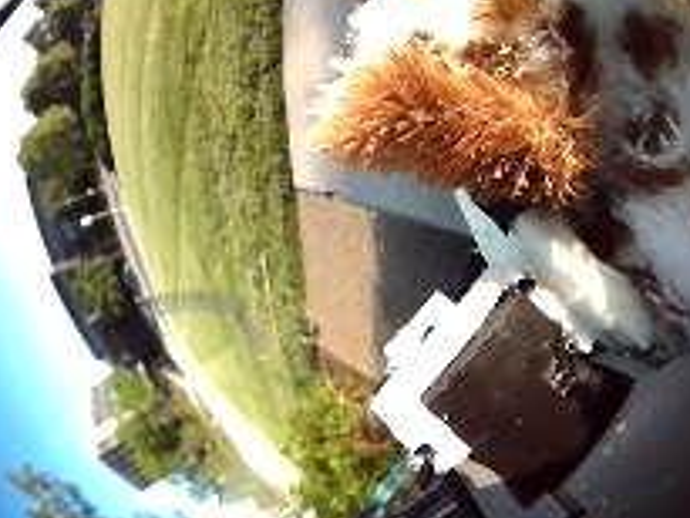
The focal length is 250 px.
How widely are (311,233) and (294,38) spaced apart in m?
1.222

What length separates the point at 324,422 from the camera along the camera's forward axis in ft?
6.121

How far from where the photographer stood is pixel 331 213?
1469mm

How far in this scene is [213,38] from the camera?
4.601 ft

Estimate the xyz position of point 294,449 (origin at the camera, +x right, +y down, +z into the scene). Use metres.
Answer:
(-0.380, 1.512, 1.732)

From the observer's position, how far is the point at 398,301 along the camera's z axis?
141.4cm

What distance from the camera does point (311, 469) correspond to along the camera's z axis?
1632 millimetres

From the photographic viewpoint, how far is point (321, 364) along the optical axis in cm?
230.3

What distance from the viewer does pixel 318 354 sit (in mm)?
2258

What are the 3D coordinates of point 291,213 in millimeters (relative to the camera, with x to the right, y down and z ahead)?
(-352, -297, 1645)

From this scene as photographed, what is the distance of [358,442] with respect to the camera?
1670 mm

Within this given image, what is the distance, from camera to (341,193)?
0.640 m

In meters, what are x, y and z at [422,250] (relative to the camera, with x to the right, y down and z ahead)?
(0.365, -0.038, 1.186)

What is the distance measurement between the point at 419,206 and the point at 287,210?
1.264 meters

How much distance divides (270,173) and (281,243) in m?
0.522

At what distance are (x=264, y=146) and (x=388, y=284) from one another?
46.02 inches
